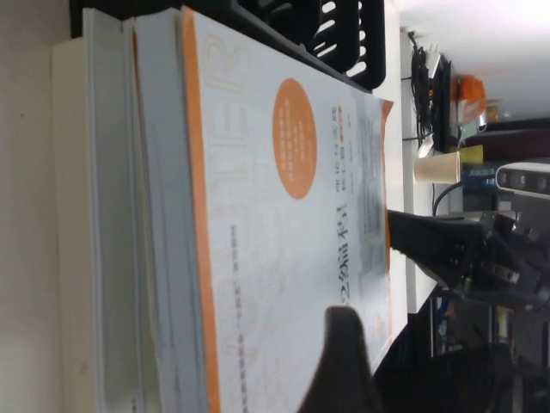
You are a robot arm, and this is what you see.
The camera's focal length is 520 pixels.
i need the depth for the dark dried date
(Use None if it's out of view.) None
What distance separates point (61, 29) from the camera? roughly 27 centimetres
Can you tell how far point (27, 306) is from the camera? roughly 24 centimetres
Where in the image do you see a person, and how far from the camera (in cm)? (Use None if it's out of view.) None
